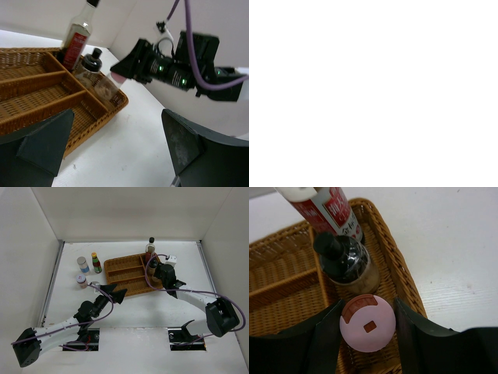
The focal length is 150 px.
Question: Say the depth of the brown shaker @ column 93, row 74. (in inches) A rough figure will do. Return JSON.
Answer: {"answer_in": 18}

Question: Report the point-to-point distance between the spot at column 217, row 168 and the spot at column 45, row 94. (in inches) A rough figure will do. Return JSON.
Answer: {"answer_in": 16}

Question: Looking at this photo, what's the depth of the spot at column 65, row 81? (in inches) A rough figure will do. Return JSON.
Answer: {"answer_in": 17}

Question: How far from the camera would you say the spot at column 136, row 112 is? (in inches) A rough figure will do. Return JSON.
Answer: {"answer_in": 23}

Question: Is the spot at column 217, row 168 nearer to the camera than the spot at column 36, row 88, or the other way round? Return JSON.
Answer: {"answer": "spot at column 217, row 168"}

Question: Compute the depth of the pink cap @ column 118, row 77 in camera coordinates. (in inches) A rough figure will do. Return JSON.
Answer: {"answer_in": 16}

Question: distance from camera to the spot at column 45, row 94? (in inches) A rough figure will do. Return JSON.
Answer: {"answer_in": 16}

Question: From the camera, how far is the spot at column 92, row 115? (in inches) A rough figure will do. Return JSON.
Answer: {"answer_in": 17}

